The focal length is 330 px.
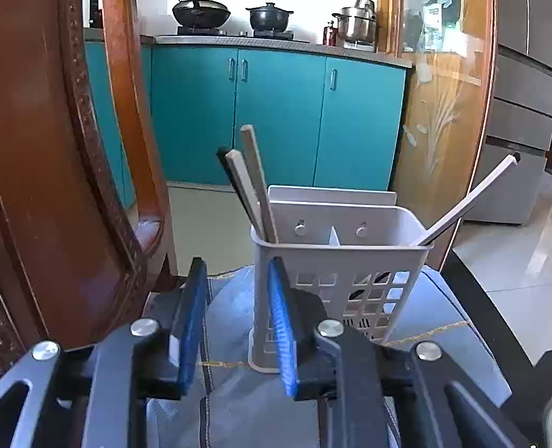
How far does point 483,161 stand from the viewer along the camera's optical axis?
1.49 m

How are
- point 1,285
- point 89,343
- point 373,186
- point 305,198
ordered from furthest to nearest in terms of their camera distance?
point 373,186 > point 305,198 > point 89,343 > point 1,285

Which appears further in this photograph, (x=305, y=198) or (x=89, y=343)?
(x=305, y=198)

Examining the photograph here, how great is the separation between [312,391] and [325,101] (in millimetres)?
1593

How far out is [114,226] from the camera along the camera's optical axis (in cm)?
24.3

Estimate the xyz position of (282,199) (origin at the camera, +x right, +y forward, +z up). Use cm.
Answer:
(0.6, 29.9, 2.3)

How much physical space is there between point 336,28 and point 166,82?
3.584 ft

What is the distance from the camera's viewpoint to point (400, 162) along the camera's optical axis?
1628mm

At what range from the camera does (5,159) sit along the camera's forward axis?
12.0 centimetres

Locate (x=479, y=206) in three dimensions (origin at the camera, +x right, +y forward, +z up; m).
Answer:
(1.195, 1.626, 0.065)

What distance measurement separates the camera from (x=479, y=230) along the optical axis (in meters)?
1.65

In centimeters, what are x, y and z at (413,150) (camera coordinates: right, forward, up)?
(68.8, 148.1, 34.5)

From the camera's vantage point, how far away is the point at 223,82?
1.45 metres

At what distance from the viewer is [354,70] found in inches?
56.50

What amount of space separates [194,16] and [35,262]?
167.2 cm

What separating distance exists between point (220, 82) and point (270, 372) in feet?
4.71

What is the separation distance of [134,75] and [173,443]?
35.2cm

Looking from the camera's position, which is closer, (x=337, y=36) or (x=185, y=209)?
(x=185, y=209)

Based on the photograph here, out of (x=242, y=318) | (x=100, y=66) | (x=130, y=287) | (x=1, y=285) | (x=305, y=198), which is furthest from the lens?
(x=100, y=66)

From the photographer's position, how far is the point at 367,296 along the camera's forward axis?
265mm

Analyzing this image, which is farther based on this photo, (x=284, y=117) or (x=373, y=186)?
(x=373, y=186)

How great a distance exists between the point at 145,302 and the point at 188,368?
0.24 meters

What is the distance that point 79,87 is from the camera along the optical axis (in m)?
0.19
